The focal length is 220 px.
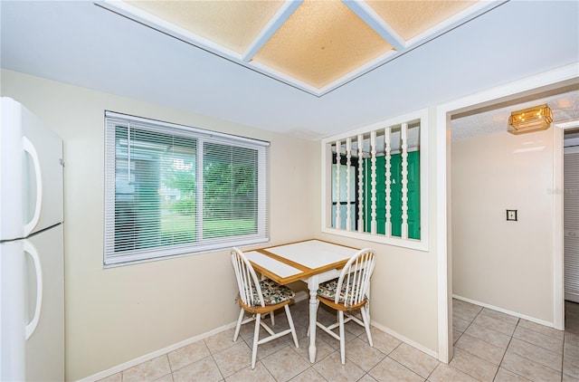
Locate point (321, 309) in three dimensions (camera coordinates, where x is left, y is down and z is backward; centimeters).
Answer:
(-39, 143, -267)

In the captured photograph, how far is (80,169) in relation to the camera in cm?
160

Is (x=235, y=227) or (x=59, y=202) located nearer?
(x=59, y=202)

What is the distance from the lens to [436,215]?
73.5 inches

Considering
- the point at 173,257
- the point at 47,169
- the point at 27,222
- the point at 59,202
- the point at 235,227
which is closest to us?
the point at 27,222

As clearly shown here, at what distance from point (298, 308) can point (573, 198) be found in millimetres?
3692

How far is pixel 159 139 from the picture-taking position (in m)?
1.99

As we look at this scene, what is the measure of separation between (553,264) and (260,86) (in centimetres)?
339

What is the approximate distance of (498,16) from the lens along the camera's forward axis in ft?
3.19

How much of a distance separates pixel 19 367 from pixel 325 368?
1.75 metres

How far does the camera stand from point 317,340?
209cm

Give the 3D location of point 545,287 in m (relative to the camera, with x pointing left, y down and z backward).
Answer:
(-2.70, 1.01, -2.32)

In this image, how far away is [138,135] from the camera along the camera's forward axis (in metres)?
1.88

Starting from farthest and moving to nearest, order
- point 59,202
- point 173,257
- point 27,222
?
point 173,257 > point 59,202 > point 27,222

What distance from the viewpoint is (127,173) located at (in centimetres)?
182

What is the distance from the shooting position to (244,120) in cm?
232

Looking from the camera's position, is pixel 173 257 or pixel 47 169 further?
pixel 173 257

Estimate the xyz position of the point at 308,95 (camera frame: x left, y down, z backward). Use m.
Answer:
(-0.15, -0.75, -1.74)

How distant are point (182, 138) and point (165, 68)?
0.81 meters

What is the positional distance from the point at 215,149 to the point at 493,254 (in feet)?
11.4

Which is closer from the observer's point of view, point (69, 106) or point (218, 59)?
point (218, 59)

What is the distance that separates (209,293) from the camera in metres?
2.14

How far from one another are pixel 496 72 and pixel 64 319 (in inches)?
131
